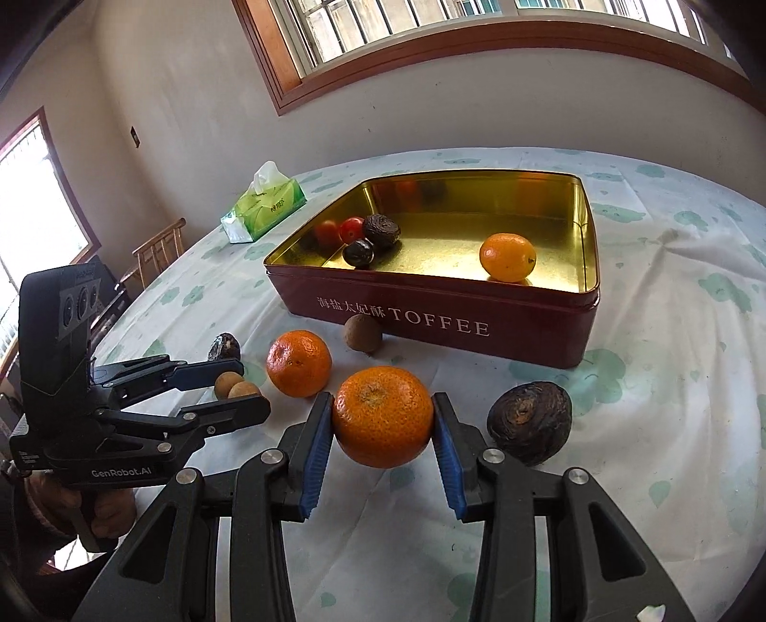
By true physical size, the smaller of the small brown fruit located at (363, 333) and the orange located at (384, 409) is the small brown fruit.
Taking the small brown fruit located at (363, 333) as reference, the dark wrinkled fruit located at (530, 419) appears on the right side in the photo.
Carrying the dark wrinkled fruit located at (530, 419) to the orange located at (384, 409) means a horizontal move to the left in the frame.
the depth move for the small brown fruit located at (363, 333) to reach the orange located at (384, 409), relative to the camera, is closer
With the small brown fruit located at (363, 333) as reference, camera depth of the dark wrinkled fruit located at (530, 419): closer.
